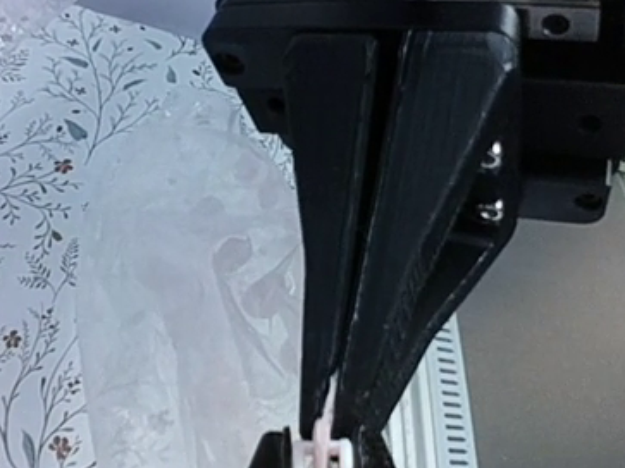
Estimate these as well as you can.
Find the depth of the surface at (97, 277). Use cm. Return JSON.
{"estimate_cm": 44.9}

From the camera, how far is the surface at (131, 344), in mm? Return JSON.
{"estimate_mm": 426}

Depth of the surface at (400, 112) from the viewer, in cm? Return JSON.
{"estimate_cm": 10.3}

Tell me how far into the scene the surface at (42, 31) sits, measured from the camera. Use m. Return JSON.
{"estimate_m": 0.603}

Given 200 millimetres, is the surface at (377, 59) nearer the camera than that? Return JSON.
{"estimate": true}

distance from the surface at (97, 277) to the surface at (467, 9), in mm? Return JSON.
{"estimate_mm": 407}

